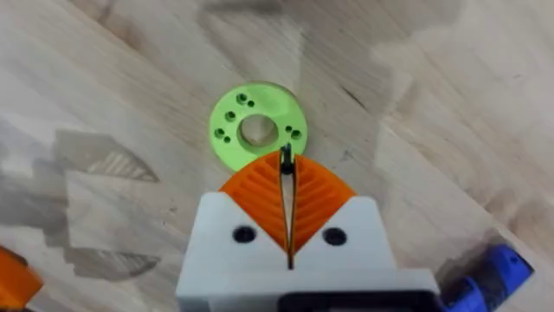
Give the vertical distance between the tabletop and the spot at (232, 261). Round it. Its height is 21cm.
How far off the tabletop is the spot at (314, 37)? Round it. It's 0cm up.
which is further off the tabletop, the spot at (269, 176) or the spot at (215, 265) It's the spot at (215, 265).
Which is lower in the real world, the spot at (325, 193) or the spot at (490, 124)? The spot at (490, 124) is lower.
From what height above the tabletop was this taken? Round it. The camera is at 28cm.
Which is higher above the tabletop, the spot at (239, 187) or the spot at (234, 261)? It's the spot at (234, 261).
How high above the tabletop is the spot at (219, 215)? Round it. Its height is 20cm.
